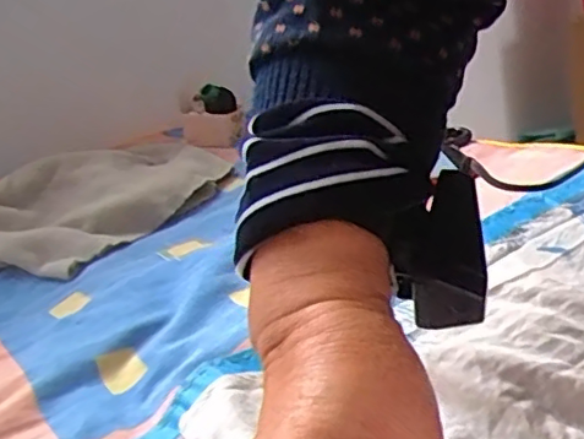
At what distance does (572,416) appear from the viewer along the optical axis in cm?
34.6

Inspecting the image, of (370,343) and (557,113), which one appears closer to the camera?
(370,343)

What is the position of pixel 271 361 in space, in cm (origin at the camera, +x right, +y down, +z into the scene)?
(-0.8, 5.3, 25.8)

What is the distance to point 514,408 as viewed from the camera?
1.104 ft

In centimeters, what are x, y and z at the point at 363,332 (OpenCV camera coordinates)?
(2.5, 3.9, 23.7)

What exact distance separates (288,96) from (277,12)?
0.044 metres

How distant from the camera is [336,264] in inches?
10.03

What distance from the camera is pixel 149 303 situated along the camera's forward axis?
508 mm

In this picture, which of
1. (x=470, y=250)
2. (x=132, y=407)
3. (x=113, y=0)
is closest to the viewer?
(x=470, y=250)

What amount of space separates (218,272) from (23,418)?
169 mm

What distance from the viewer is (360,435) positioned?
0.705ft

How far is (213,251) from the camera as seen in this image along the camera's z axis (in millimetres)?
553

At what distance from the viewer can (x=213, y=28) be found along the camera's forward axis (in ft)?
3.348

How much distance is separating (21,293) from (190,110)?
36.1cm

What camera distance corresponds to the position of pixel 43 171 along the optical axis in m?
0.711

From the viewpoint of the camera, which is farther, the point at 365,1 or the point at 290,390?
the point at 365,1

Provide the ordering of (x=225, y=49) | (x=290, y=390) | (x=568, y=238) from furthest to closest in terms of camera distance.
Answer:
(x=225, y=49) > (x=568, y=238) > (x=290, y=390)

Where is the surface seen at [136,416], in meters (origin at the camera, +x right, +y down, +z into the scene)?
(-0.089, 0.113, 0.401)

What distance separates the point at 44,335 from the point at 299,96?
312mm

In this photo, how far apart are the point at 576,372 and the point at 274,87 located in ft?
0.727

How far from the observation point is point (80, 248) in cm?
60.1

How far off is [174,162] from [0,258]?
7.72 inches

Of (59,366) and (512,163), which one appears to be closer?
(59,366)
